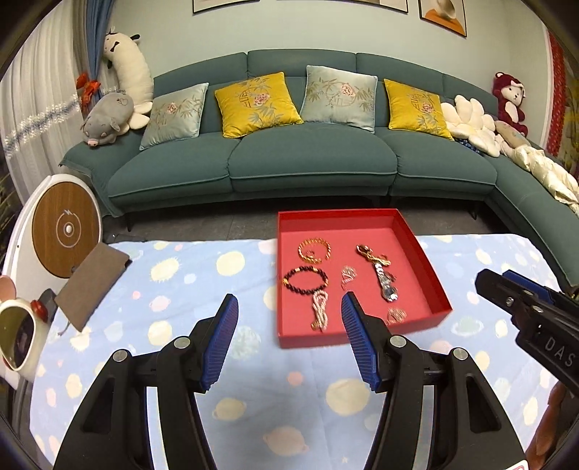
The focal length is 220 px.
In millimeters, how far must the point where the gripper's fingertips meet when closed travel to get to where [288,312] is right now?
194

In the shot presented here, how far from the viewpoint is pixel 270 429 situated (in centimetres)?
19.2

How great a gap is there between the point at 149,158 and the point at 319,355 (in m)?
1.127

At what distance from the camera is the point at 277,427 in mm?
194

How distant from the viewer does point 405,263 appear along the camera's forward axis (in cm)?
37.1

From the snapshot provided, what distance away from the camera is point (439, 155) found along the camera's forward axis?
0.829m

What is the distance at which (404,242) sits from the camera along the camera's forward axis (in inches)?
15.17

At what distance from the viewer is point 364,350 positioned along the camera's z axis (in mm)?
79

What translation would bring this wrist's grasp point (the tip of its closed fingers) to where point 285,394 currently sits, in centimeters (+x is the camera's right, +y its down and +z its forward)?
(-0.6, 14.9, 9.6)

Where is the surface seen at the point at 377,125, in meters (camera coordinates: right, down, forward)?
(0.507, -0.681, 1.109)

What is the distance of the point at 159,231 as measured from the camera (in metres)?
1.102

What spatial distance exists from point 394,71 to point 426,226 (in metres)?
1.051

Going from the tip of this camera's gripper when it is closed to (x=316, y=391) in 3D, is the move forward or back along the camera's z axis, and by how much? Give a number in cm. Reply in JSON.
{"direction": "forward", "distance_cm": 9.7}

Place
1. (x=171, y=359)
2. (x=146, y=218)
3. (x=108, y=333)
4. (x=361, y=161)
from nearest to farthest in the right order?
(x=171, y=359)
(x=108, y=333)
(x=361, y=161)
(x=146, y=218)

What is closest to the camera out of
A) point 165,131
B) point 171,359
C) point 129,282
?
point 171,359

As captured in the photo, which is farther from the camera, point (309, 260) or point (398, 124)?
point (398, 124)

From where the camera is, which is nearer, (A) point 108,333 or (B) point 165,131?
(A) point 108,333

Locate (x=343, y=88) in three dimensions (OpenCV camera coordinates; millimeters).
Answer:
(286, -839, 980)

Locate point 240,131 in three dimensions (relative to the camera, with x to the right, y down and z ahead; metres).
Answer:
(-0.254, -0.565, 1.017)

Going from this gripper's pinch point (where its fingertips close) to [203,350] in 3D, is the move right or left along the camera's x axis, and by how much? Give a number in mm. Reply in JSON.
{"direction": "left", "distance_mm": 32}

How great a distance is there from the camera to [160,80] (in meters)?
1.084

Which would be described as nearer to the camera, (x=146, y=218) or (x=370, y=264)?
(x=370, y=264)

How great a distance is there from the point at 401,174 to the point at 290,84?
0.848 m

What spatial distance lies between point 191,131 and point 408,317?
124.7 cm

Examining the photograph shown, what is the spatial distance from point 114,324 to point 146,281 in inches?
4.30

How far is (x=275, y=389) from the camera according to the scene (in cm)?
23.1

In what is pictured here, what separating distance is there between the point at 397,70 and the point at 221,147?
125.5cm
